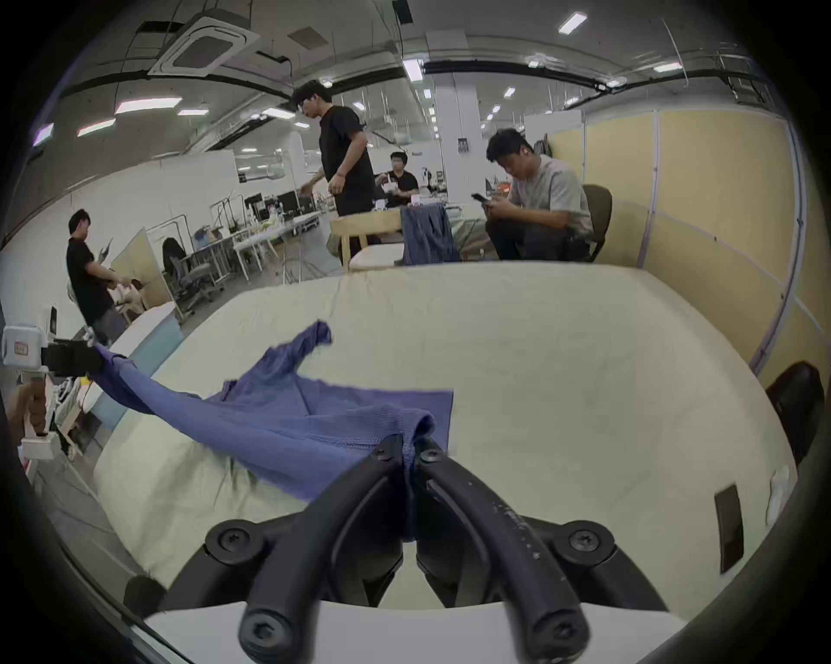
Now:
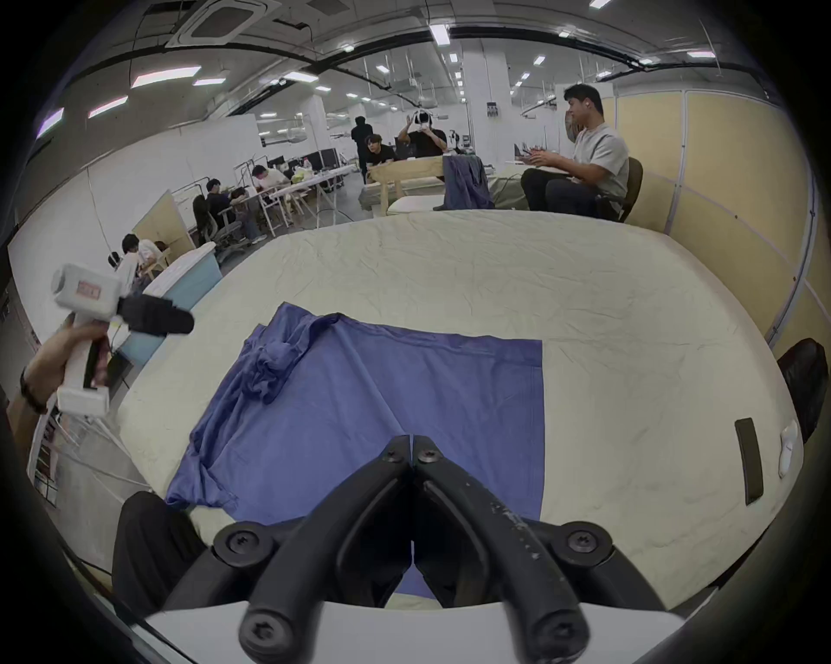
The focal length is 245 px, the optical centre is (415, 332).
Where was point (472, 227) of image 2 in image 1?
[428, 289]
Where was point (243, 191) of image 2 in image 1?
[217, 232]
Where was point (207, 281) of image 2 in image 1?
[168, 345]
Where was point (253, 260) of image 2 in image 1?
[211, 322]
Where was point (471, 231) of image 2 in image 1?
[426, 294]
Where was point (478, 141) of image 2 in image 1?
[449, 178]
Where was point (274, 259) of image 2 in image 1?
[232, 323]
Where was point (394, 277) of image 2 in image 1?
[338, 360]
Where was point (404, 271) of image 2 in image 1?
[349, 352]
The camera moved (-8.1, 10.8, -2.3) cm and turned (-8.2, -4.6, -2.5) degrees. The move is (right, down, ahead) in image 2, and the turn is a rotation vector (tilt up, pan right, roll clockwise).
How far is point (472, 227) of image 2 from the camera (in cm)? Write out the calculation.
In image 1: (428, 289)
Lens distortion: too large to triangulate
Estimated depth ≈ 74.6 cm
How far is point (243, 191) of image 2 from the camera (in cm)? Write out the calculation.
In image 1: (217, 232)
Lens distortion: too large to triangulate
Estimated depth ≈ 267.2 cm
